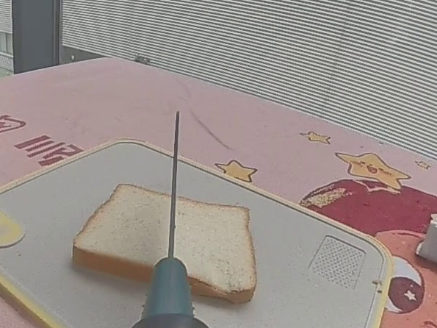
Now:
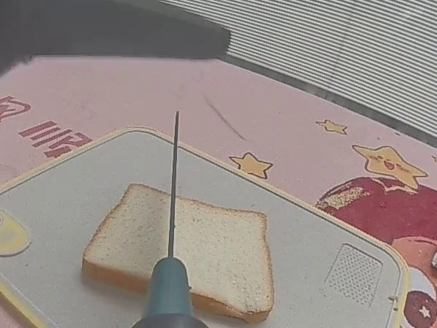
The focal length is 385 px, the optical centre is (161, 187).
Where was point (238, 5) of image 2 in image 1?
[228, 38]
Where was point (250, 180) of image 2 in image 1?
[234, 182]
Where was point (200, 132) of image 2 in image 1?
[188, 143]
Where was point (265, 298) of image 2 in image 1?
[248, 279]
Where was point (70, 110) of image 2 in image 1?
[63, 126]
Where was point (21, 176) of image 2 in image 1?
[16, 181]
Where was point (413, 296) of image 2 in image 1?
[397, 281]
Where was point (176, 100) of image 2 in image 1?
[164, 115]
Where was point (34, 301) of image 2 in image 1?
[26, 286]
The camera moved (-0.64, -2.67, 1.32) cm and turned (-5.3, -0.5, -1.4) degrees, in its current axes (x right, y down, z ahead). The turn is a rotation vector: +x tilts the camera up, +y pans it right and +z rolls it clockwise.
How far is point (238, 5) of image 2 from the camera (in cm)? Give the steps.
In image 1: (228, 38)
Lens distortion: too large to triangulate
Depth by eye ~ 95.5 cm
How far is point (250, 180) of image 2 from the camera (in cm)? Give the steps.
In image 1: (234, 182)
Lens distortion: small
Without the rotation = (234, 182) rotated by (5.3, 0.5, 1.4) degrees = (238, 148)
Parallax in y = 148 - 180 = -32 px
Pixels from centre = 148 - 187 = -39 px
Depth = (focal length * move down - pixels from centre * move ahead) / parallax = (385 * (-2.67) - (-39) * 1.32) / (-32) = (-1027.95 - (-51.48)) / (-32) = -976.47 / (-32) = 30.5 cm
